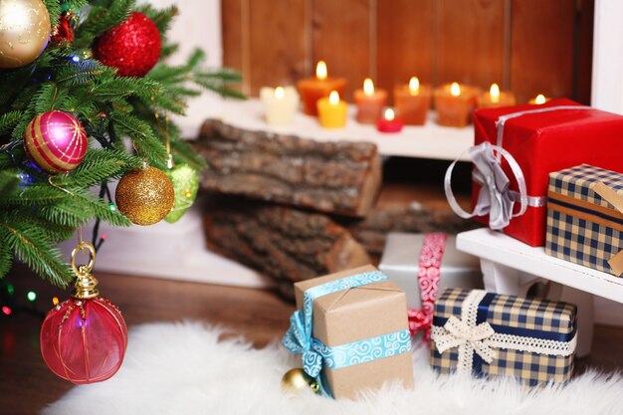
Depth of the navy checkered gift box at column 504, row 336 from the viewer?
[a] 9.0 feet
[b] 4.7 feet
[b]
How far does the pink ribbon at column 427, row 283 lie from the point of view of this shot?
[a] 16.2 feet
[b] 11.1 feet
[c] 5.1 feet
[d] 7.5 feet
[c]
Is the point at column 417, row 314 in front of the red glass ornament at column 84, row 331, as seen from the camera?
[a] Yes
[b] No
[b]
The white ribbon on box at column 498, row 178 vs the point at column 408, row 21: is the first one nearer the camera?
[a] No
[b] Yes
[b]
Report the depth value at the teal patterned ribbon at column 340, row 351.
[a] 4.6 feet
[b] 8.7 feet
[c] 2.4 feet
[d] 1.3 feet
[a]
